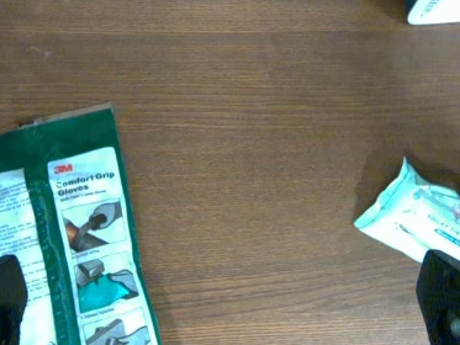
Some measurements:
Relative to where the hand is now, is the wipes pack @ x=413, y=221 left or right? Answer in JSON.
Answer:
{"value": "right"}
I'd like the distance from the camera to the wipes pack @ x=413, y=221. I need it in centimeters. A rough figure will do. Answer in JSON.
Answer:
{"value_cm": 36}
